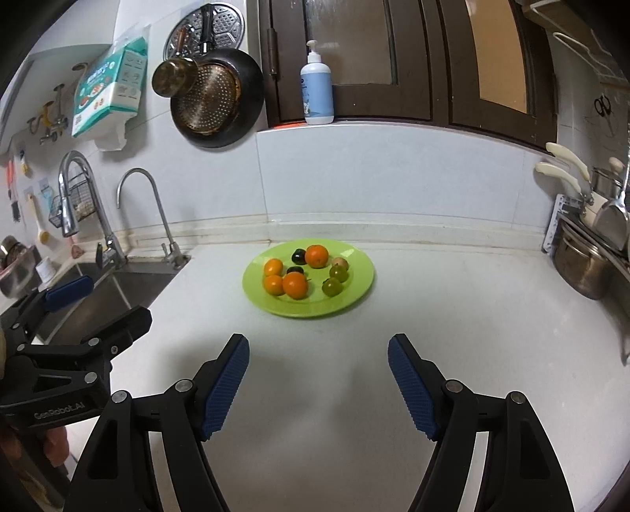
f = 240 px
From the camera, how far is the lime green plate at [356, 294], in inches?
The camera is 13.7 in from the lime green plate at [356, 294].

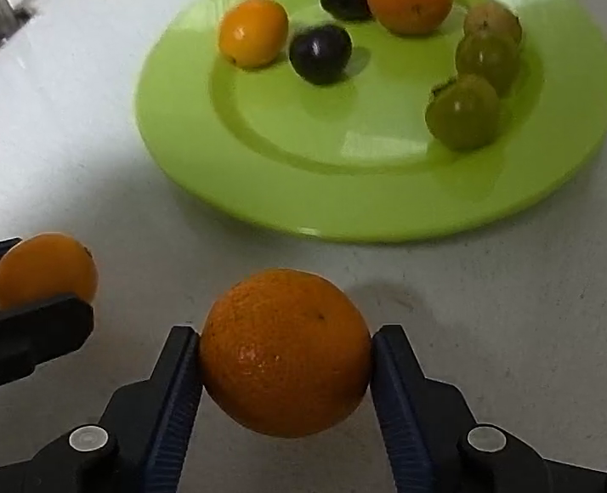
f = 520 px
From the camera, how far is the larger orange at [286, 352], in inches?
The camera is 4.2 in from the larger orange at [286, 352].

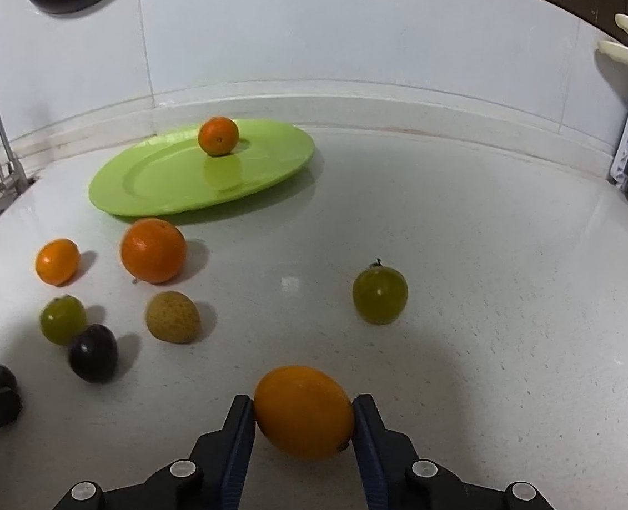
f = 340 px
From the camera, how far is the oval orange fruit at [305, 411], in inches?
The camera is 3.9 in from the oval orange fruit at [305, 411].

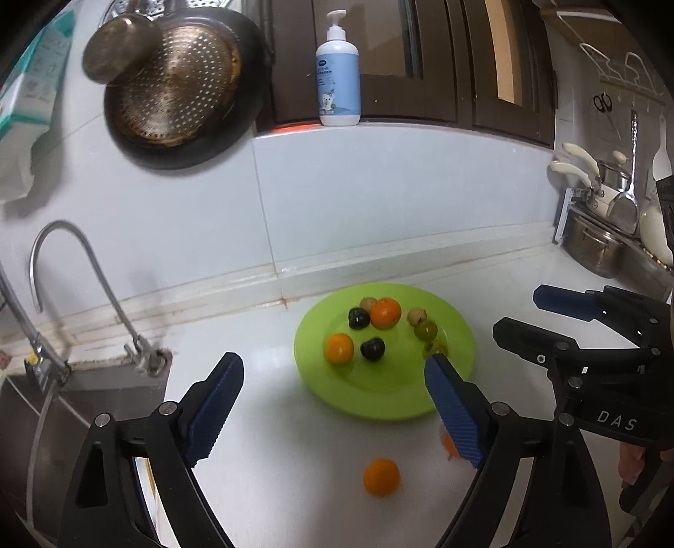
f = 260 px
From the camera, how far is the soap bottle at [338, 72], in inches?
The camera is 10.0 in from the soap bottle at [338, 72].

